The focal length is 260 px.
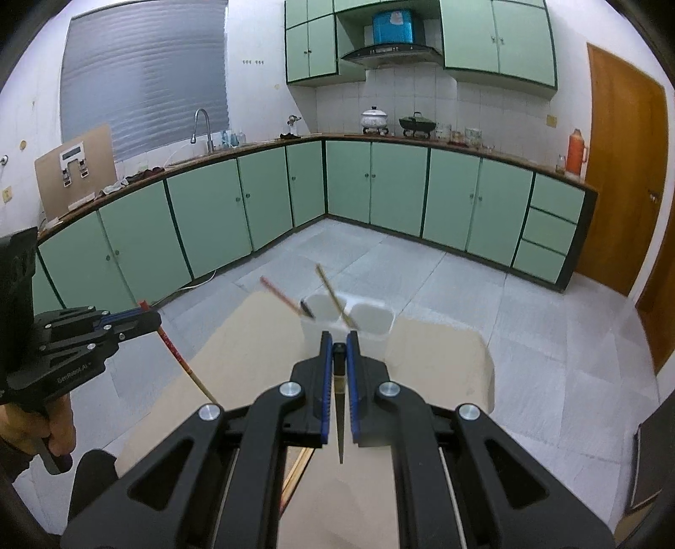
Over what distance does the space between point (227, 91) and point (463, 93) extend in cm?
196.3

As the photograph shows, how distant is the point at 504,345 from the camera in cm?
107.0

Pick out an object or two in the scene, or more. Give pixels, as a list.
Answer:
- black chopstick (340, 422)

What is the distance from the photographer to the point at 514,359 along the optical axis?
99.4 centimetres

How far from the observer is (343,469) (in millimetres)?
303

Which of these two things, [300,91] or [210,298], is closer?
[210,298]

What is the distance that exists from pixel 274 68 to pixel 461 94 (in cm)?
172.5

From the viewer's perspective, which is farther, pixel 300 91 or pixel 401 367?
pixel 300 91

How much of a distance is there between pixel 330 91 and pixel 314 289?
7.141 ft

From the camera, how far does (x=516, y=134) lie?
145.7 centimetres

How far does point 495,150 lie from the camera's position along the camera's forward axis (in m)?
1.54

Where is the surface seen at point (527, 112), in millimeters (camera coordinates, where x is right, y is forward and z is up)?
(1463, 1291, 1276)

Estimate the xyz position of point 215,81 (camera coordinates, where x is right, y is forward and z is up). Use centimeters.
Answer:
(-101.1, 150.0, 160.5)

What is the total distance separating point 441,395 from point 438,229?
5.279 feet

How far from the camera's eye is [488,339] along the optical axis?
3.661 feet

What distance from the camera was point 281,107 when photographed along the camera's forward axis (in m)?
2.11

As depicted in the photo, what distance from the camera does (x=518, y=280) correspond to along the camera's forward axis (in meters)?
1.50

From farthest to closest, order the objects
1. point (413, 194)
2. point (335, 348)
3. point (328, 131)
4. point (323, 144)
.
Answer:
point (328, 131) > point (323, 144) > point (413, 194) > point (335, 348)
